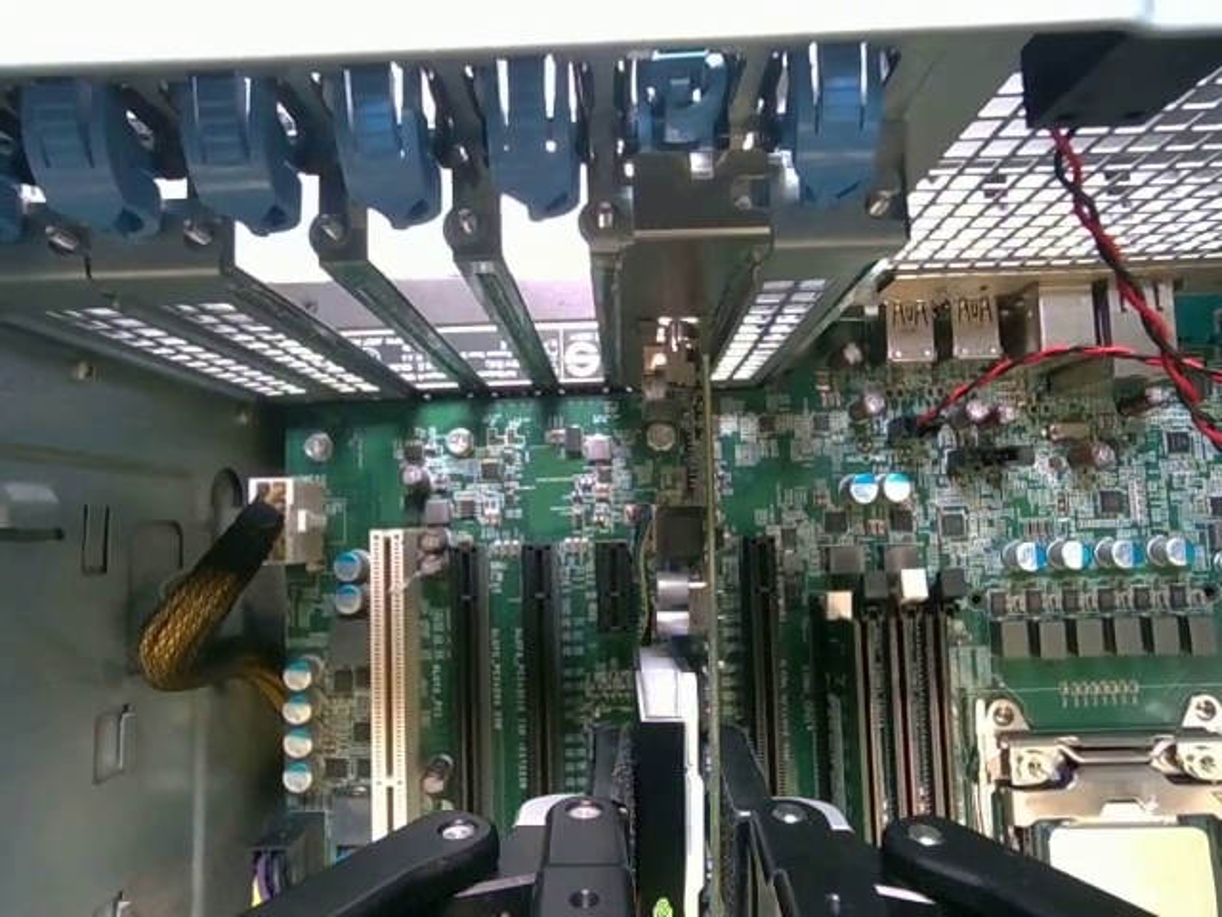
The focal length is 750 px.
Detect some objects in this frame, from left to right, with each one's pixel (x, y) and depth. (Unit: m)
1. blue plastic clip: [81, 146]; 0.097 m
2. blue plastic clip: [237, 153]; 0.098 m
3. blue plastic clip: [386, 159]; 0.098 m
4. white PCI slot: [394, 583]; 0.205 m
5. black PCI slot: [470, 621]; 0.214 m
6. blue plastic clip: [533, 159]; 0.099 m
7. black PCI slot: [539, 562]; 0.212 m
8. black PCI slot: [611, 558]; 0.213 m
9. blue plastic clip: [680, 98]; 0.101 m
10. black PCI slot: [760, 597]; 0.210 m
11. black memory slot: [820, 646]; 0.211 m
12. blue plastic clip: [831, 136]; 0.097 m
13. black memory slot: [875, 736]; 0.207 m
14. green computer motherboard: [884, 608]; 0.201 m
15. black memory slot: [905, 692]; 0.208 m
16. black memory slot: [934, 656]; 0.207 m

